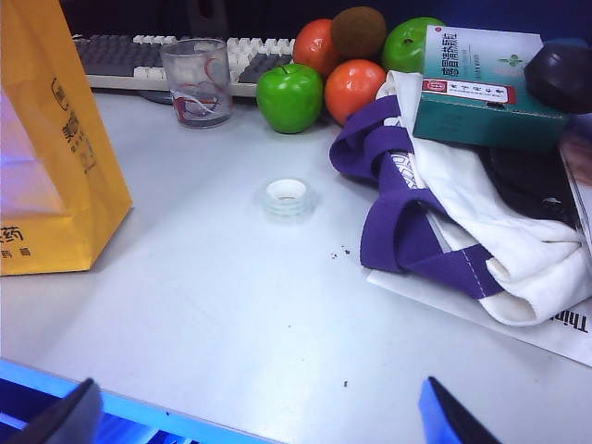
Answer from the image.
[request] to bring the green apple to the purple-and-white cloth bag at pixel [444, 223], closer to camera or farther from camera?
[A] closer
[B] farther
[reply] [A] closer
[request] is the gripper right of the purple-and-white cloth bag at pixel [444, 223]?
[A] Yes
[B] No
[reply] [B] No
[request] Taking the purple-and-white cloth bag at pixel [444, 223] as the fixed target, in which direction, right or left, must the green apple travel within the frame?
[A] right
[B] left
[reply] [A] right
